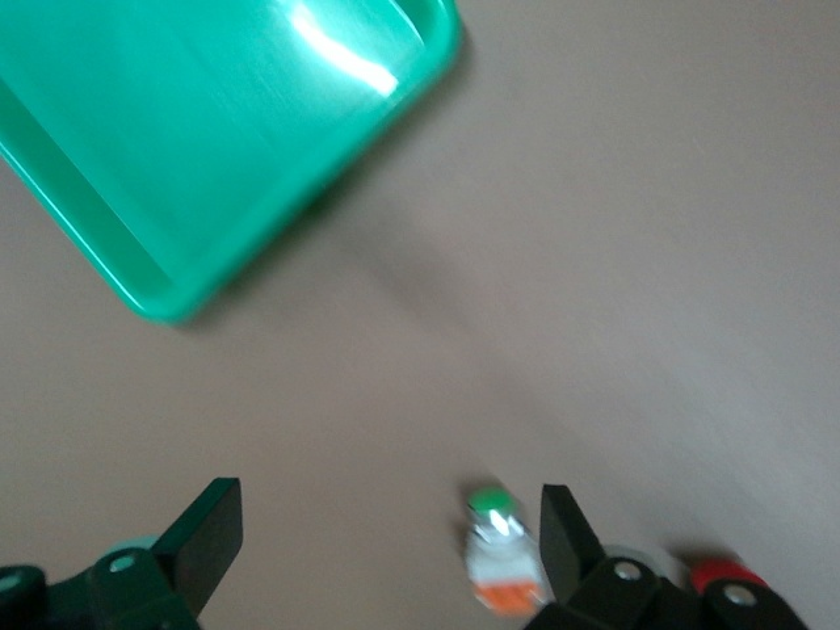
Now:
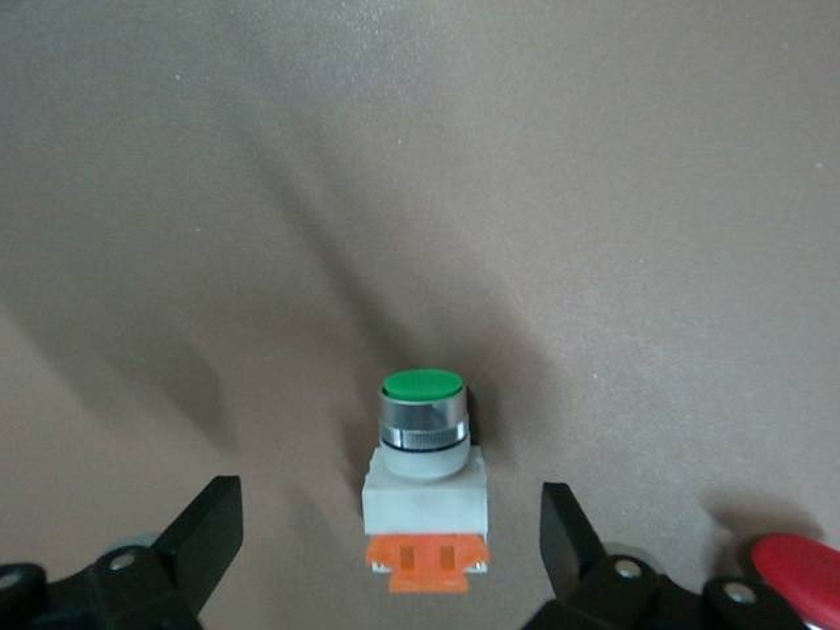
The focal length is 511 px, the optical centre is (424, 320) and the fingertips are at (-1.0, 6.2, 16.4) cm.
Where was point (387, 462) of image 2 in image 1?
[476, 542]
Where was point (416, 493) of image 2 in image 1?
[494, 558]
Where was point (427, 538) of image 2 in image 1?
[503, 580]
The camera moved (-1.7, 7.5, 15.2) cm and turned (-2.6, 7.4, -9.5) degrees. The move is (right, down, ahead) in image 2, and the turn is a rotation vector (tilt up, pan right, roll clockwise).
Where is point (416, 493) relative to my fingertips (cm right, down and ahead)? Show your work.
Match in image 1: (494, 558)
Lens distortion: small, but there's too little parallax to triangulate reliably
Depth ≈ 14.4 cm
Right of the camera = (x − centre x) × depth / focal length = (416 − 424) × 14.4 / 511 = -0.2 cm
Down from the camera = (y − centre y) × depth / focal length = (493 − 320) × 14.4 / 511 = 4.9 cm
Offset = (right, down, depth) − fingertips = (-0.2, 4.9, 14.4) − (-1.0, 6.2, 16.4) = (0.8, -1.3, -2.0) cm
Would the fingertips close on that exact spot? maybe
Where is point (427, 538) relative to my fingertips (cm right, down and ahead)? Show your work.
Match in image 1: (503, 580)
Lens distortion: small, but there's too little parallax to triangulate reliably
Depth ≈ 14.7 cm
Right of the camera = (x − centre x) × depth / focal length = (427 − 424) × 14.7 / 511 = 0.1 cm
Down from the camera = (y − centre y) × depth / focal length = (538 − 320) × 14.7 / 511 = 6.3 cm
Offset = (right, down, depth) − fingertips = (0.1, 6.3, 14.7) − (-1.0, 6.2, 16.4) = (1.1, 0.1, -1.7) cm
Would the fingertips close on that exact spot? yes
